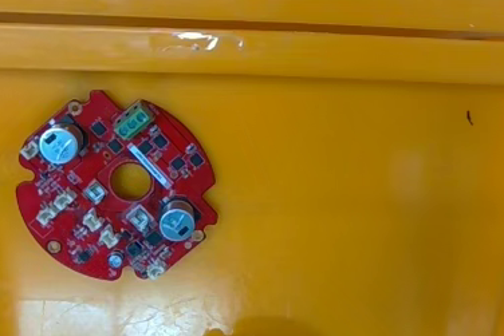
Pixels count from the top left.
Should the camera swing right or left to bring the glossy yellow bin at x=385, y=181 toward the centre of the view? right
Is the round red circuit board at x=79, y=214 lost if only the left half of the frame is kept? no
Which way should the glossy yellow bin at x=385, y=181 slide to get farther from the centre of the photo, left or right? right
